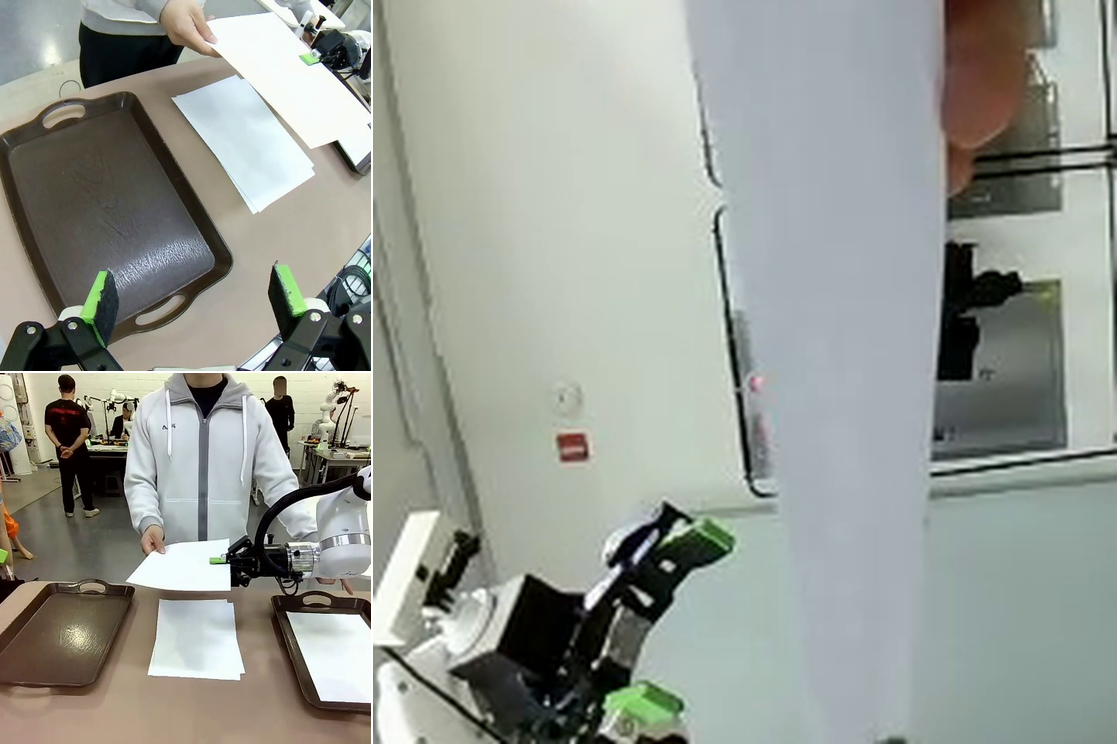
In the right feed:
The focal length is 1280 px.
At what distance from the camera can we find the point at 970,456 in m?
4.561

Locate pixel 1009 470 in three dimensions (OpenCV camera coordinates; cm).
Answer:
(94.8, 35.3, 449.5)

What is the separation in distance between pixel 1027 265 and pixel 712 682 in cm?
198.4

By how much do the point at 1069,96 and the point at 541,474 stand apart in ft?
7.667

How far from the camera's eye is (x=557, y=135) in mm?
4260

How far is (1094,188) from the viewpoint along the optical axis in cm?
416.8

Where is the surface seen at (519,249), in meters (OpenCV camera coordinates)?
(-0.795, -0.435, 4.418)

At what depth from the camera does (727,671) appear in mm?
4803

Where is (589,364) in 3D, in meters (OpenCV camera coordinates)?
(-0.556, -0.028, 4.533)

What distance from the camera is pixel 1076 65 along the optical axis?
4.013 m

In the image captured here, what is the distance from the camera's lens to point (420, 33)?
4.184m

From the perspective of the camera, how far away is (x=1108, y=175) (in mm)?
4129

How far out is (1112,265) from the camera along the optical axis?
13.973 feet

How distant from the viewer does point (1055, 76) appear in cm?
403.8

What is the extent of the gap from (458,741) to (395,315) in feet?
12.428
